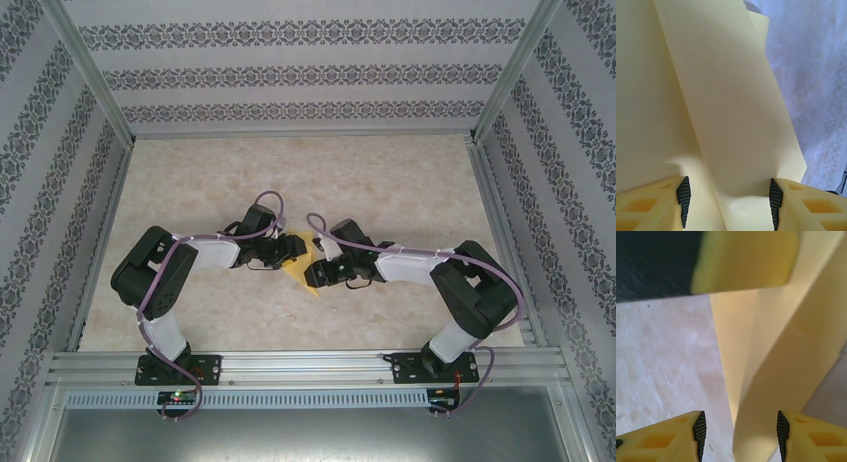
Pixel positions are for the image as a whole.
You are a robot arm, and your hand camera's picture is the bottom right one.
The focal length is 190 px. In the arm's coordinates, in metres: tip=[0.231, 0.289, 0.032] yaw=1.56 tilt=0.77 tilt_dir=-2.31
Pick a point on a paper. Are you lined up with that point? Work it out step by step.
Paper: at (788, 376)
Going straight down, the gripper lands at: (764, 409)
Gap right in the image ≈ 0.016 m
Gap up in the image ≈ 0.020 m
Image right, in the arm's axes = (cos(yaw), sin(yaw)) = (cos(1.56), sin(1.56)) = (0.011, 1.000)
Image up, in the arm's axes = (-sin(yaw), cos(yaw)) = (-1.000, 0.011)
Move = gap right × image right + gap up × image up = 0.016 × (0.011, 1.000) + 0.020 × (-1.000, 0.011) = (-0.020, 0.016) m
Target = tip + move = (0.231, 0.289) + (-0.020, 0.016) = (0.211, 0.305) m
Distance to move = √((-0.020)² + 0.016²) = 0.026 m
Lined up (within 0.02 m)? 0.026 ≥ 0.02, so no
